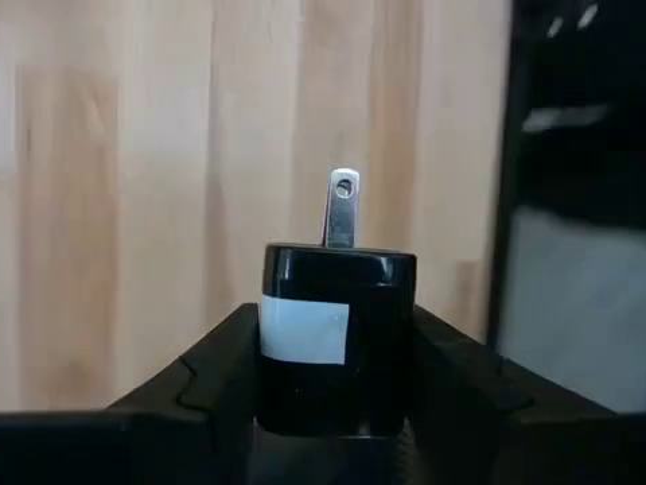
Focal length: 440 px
Please estimate how far the black plug adapter seen at (334, 330) lies from the surface at (501, 430). Give it in inches.
1.4 in.
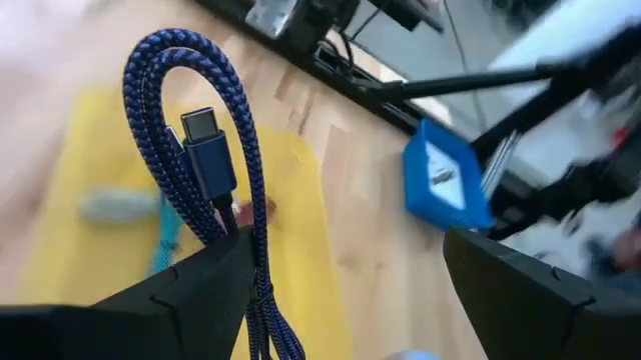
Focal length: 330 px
Please estimate how far the surface at (313, 20) lies from the surface at (484, 199). Give it in inches.
13.5 in.
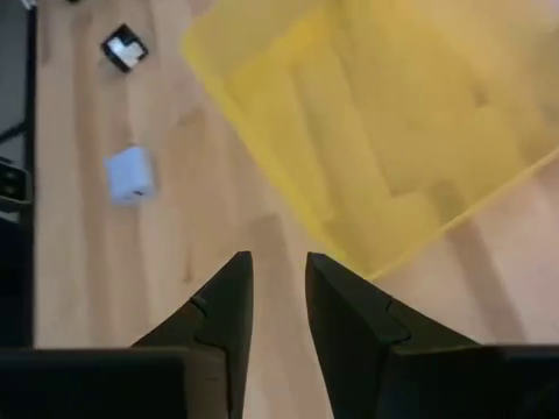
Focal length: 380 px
Please estimate how far the bin seen at (404, 128) lies from the surface at (125, 306). Give it in inches.
10.9 in.
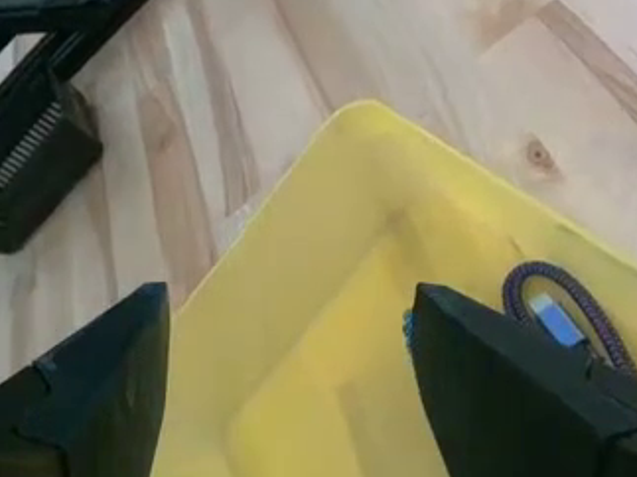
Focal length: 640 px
Please estimate how far the yellow bin seen at (383, 300) lies from the surface at (486, 322). Give it in inches.
8.3 in.
